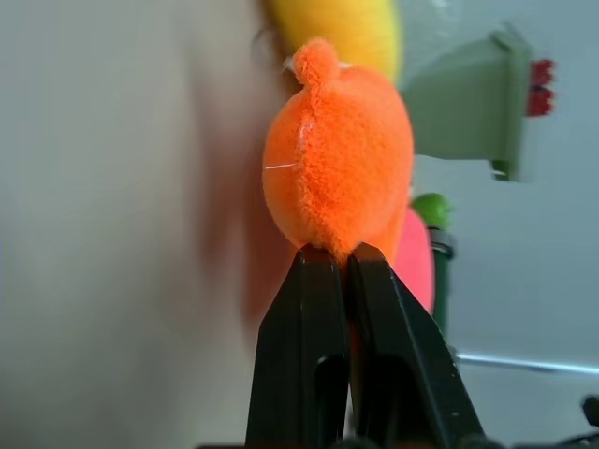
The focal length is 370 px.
Question: Is the orange fur near (337,177) in excess of 5.4 cm from the lens?
Answer: yes

Question: How much distance separates the camera from the surface at (211,64) in centimeters? Round it. Reply in plain English.
Answer: I'd say 13 cm.

Question: From this vantage point, how far off is the surface at (345,124) in centimeters? Round it. Reply in plain English.
Answer: Looks like 9 cm.

Question: Judge whether the surface at (361,203) lies more than 14 cm away from the camera.
Answer: no

Question: How far away does the surface at (280,42) sit from the point where this was shot in centimeters? Round it. Reply in plain English.
Answer: Depth: 16 cm.

Question: Find the depth of the surface at (183,66). (in centimeters) Round it. Reply in plain English.
Answer: Its depth is about 11 cm.

Question: What's the camera's distance to the surface at (65,131) in centimeters? Round it. Reply in plain English.
Answer: 8 cm.

Question: From the camera's point of view, is the surface at (451,374) more than 3 cm away?
Answer: yes

